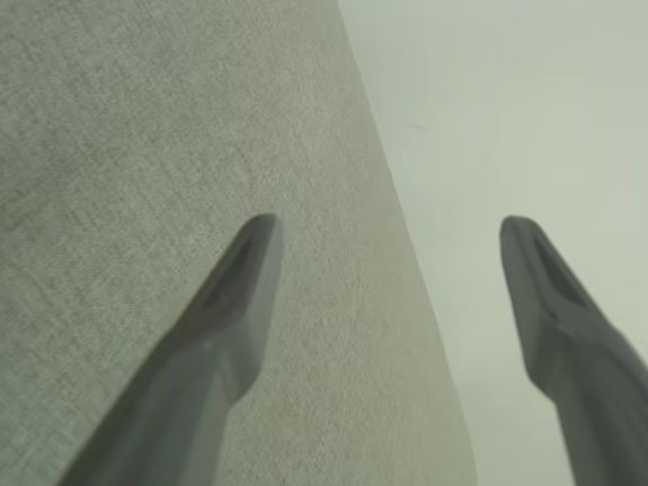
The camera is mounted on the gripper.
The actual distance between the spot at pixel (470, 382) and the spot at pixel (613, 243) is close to 366 mm.
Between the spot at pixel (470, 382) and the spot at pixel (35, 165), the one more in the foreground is the spot at pixel (35, 165).
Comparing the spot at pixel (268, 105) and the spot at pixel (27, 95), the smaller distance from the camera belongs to the spot at pixel (27, 95).
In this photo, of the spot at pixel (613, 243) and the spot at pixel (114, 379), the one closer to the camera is the spot at pixel (114, 379).
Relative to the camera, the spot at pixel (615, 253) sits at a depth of 714 mm.
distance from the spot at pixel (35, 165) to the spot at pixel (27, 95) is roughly 18 mm
